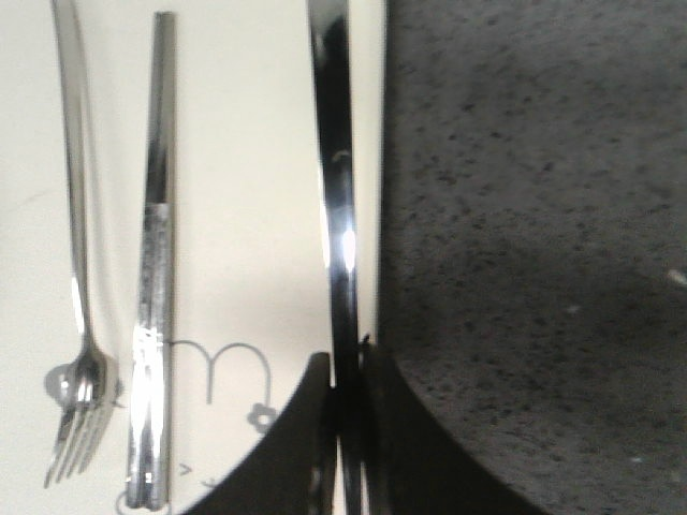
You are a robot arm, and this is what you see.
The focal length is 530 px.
- Estimate the camera's range to the spot at (566, 365). In cm, please. Round it.
- 19 cm
- How distant is the spot at (566, 365) from the spot at (172, 465)? In cm, please. Round it.
- 15 cm
- Let me know the depth of the spot at (470, 67). In cm, please. Round it.
- 20 cm
- How far is the spot at (511, 423) to the spot at (470, 67)? In cm, please. Round it.
- 13 cm
